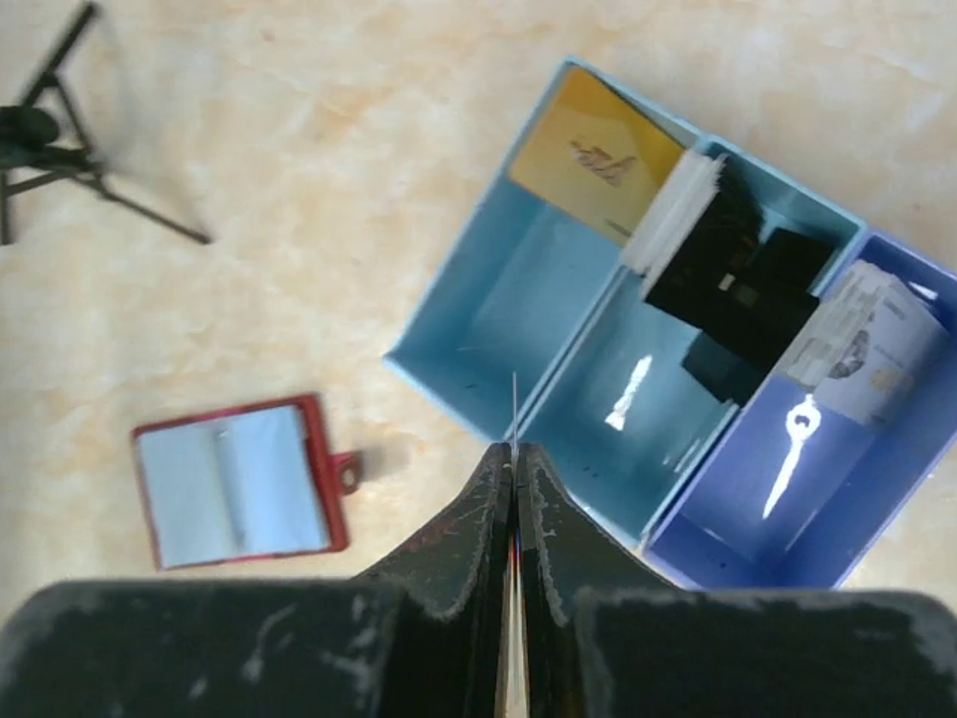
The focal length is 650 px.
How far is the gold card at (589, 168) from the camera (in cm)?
29.1
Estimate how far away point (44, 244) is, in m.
0.474
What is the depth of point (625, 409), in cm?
36.0
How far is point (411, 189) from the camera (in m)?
0.388
